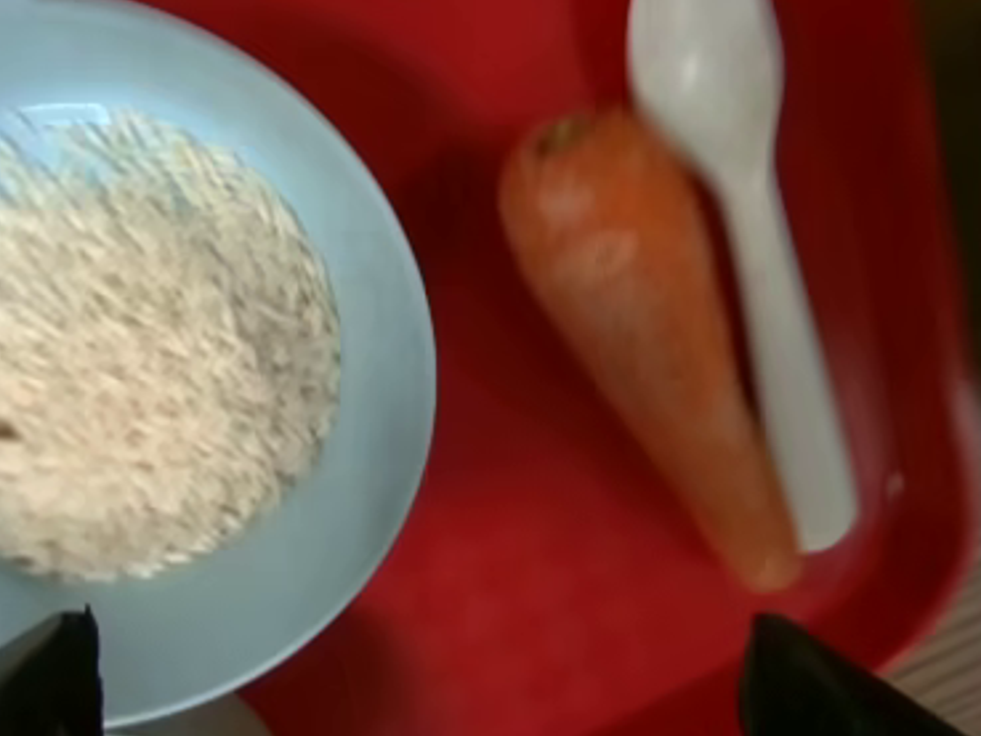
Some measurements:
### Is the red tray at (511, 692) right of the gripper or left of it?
Right.

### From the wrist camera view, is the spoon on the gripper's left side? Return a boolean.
False

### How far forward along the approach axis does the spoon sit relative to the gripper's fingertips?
117 millimeters.

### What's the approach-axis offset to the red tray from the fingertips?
93 millimeters.

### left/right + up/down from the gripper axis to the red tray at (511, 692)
Right 23 millimeters / down 108 millimeters.

